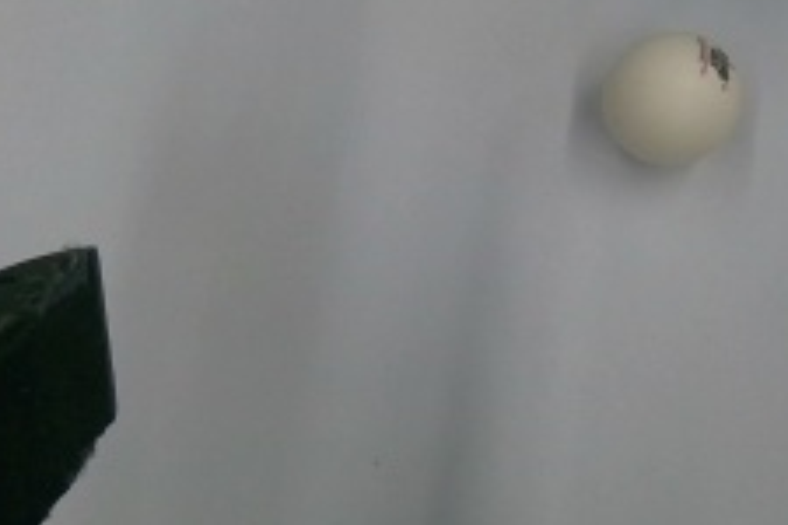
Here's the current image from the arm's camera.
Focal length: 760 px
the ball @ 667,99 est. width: 4.0cm
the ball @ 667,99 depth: 21.8cm
